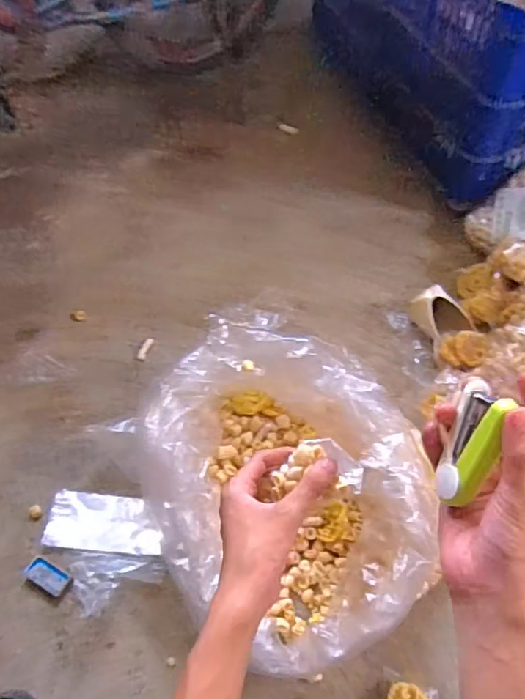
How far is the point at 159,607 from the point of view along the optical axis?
0.63 metres

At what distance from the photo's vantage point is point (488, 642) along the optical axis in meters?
0.34

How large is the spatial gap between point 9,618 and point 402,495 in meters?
0.49

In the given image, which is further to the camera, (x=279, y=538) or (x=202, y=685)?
(x=279, y=538)

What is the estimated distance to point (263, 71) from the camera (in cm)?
113.2

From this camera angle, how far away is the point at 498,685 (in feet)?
1.07

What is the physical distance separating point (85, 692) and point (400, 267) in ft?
2.44

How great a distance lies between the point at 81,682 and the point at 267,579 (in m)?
0.36

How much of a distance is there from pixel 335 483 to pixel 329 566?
26.3cm

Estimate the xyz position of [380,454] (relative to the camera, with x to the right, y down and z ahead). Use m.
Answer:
(0.128, 0.116, 0.585)

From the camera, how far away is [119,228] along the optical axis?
93.0 cm

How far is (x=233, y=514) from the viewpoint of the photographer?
1.374ft

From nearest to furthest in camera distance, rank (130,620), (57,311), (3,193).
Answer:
(130,620), (57,311), (3,193)

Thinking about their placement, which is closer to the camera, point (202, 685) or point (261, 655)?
point (202, 685)

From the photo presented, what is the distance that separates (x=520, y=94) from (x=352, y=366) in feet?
1.50

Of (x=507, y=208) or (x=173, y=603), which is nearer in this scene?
(x=173, y=603)

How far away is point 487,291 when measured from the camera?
0.84 m

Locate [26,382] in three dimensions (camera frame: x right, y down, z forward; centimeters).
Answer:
(-33.3, 5.2, 79.0)

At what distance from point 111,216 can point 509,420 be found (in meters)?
0.78

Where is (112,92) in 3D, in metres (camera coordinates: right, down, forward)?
(-0.275, -0.462, 1.101)

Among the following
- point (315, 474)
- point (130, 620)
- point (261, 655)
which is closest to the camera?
point (315, 474)

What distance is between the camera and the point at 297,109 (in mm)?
1136

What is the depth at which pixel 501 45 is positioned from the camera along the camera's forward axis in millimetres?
786
